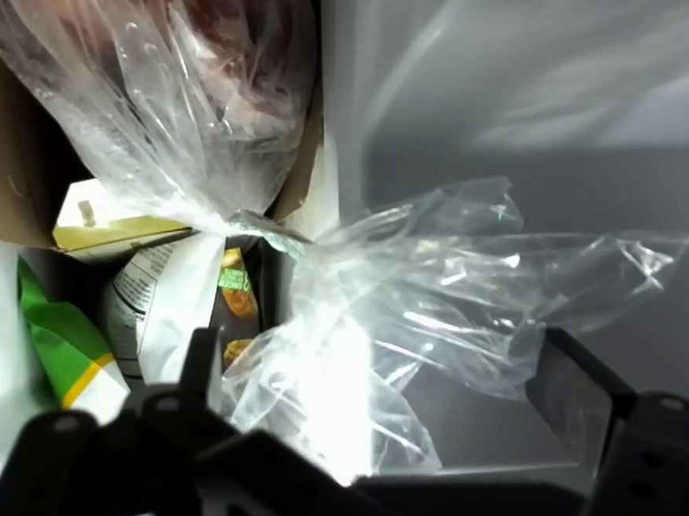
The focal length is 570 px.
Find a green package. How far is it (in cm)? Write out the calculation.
Pixel: (72, 346)
Edge pixels: (36, 350), (92, 324)
Apparent size = sqrt((92 - 36)^2 + (350 - 324)^2) = 62 px
Actual size: about 3.3 cm
Depth = focal length * actual size / apparent size = 570 * 3.3 / 62 = 30.3 cm
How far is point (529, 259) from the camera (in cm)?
21.2
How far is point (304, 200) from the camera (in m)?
0.269
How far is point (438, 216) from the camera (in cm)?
20.9
